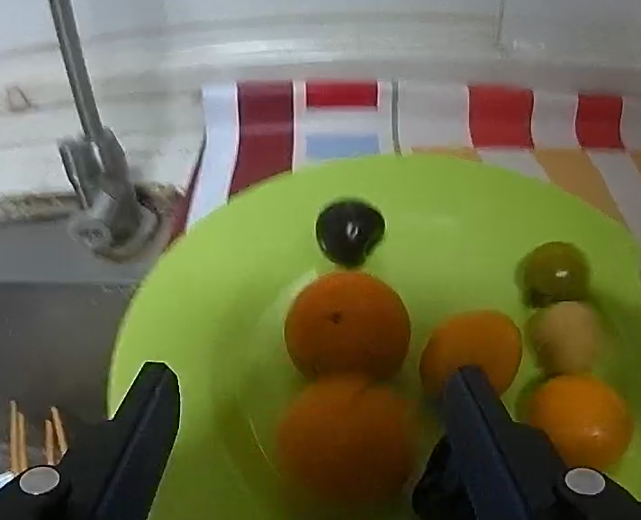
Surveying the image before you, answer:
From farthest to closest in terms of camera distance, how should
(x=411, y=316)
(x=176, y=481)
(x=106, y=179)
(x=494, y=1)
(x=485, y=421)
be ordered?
1. (x=494, y=1)
2. (x=106, y=179)
3. (x=411, y=316)
4. (x=176, y=481)
5. (x=485, y=421)

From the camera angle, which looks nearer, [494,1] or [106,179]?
[106,179]

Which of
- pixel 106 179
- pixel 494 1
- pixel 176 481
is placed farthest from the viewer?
pixel 494 1

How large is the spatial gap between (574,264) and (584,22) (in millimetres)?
190

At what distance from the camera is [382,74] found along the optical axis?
0.30 metres

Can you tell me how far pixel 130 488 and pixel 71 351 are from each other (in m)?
0.17

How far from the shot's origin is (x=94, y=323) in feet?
0.80

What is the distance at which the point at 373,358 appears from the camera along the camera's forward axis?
0.17 metres

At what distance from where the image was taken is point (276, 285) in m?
0.22

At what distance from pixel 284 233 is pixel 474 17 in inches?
7.09

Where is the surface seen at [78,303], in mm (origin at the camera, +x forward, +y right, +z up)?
(252, -118, -22)

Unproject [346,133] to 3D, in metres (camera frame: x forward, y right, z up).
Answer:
(0.311, 0.015, 0.072)

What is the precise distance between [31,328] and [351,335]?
16.6cm

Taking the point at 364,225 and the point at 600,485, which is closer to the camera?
the point at 600,485

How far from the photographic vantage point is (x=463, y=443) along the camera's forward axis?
0.10 metres

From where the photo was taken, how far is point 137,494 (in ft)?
0.28

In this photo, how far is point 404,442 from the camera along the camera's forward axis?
0.478 ft

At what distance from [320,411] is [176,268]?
9.5 cm

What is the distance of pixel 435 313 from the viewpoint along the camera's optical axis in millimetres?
213

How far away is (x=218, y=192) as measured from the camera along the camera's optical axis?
0.922 feet

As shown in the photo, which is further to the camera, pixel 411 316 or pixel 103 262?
pixel 103 262

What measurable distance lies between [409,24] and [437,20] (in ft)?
0.06

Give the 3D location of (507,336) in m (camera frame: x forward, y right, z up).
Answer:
(0.172, 0.061, -0.025)
